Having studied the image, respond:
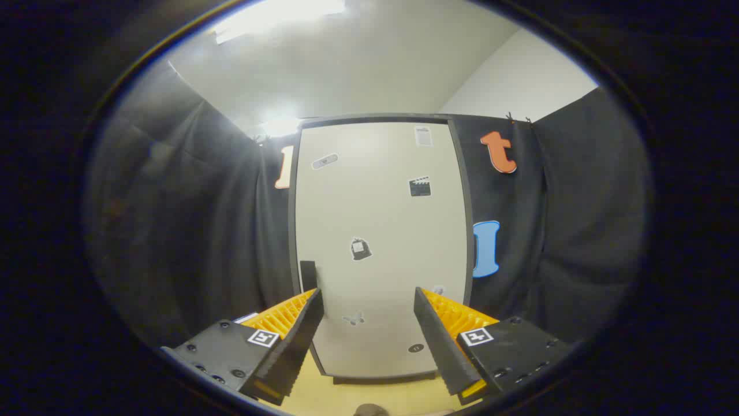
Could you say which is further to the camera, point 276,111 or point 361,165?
point 276,111

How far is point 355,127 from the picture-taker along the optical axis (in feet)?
1.251

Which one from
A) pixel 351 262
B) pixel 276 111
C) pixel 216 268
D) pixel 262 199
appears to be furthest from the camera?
pixel 276 111

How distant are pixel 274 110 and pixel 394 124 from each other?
248.7 centimetres

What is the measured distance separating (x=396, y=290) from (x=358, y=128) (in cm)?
39.5

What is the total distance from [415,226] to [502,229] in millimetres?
664

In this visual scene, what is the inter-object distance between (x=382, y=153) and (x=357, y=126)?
0.103 m

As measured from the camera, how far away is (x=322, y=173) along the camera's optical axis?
0.360 meters

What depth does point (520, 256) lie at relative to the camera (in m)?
0.708

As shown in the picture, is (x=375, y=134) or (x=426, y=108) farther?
(x=426, y=108)

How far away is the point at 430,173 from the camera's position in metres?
0.365

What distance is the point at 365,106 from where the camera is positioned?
2077 mm

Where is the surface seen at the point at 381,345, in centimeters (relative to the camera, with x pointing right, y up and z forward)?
(1.5, -31.0, 30.6)

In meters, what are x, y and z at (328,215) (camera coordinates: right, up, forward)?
(-0.085, 0.000, 0.345)

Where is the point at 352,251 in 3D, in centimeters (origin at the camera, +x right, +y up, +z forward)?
(-4.0, -7.5, 33.5)

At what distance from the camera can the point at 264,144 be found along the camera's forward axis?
1028 mm

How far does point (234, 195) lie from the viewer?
0.788 meters

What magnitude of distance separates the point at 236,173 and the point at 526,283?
1.688m

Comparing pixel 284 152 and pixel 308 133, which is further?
pixel 284 152

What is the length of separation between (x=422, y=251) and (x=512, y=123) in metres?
1.063

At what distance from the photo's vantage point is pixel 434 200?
356 mm

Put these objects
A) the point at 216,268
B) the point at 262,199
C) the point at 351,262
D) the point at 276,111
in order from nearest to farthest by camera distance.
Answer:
the point at 351,262, the point at 216,268, the point at 262,199, the point at 276,111

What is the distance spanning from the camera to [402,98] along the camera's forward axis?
6.207ft
